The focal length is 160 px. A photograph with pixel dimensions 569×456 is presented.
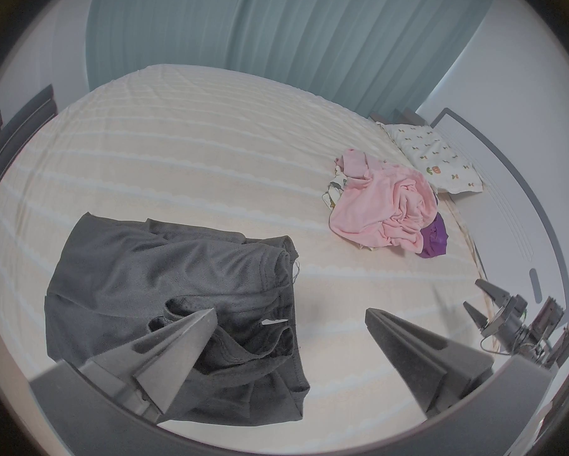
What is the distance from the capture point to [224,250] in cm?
16.2

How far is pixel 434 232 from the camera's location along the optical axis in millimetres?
348

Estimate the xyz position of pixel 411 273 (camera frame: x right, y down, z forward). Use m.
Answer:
(0.273, 0.095, 0.284)

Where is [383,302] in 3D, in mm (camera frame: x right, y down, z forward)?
(163, 122, 227)

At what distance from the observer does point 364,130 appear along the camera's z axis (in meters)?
0.697

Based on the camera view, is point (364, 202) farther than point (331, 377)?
Yes

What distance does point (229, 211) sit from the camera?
22.8 cm

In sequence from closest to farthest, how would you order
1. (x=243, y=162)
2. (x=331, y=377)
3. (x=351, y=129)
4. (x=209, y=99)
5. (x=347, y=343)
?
(x=331, y=377), (x=347, y=343), (x=243, y=162), (x=209, y=99), (x=351, y=129)

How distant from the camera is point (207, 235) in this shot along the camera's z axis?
184 mm

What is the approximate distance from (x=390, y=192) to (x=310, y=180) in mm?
156

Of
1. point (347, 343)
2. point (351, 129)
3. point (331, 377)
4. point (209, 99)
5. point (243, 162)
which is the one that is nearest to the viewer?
point (331, 377)

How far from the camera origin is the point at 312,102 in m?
0.697

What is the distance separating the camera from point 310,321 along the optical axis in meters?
0.181

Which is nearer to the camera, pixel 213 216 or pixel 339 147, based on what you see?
pixel 213 216

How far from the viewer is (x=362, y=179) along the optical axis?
270 millimetres

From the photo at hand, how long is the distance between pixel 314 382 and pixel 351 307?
0.112m

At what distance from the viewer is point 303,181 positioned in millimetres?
314

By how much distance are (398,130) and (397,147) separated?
18.4 centimetres

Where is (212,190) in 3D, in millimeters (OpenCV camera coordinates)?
(-112, -59, 238)

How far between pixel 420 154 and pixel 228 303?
105.4 cm

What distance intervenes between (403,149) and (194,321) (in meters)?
1.094

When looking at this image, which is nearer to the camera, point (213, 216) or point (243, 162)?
point (213, 216)

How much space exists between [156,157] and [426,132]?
141.2 cm
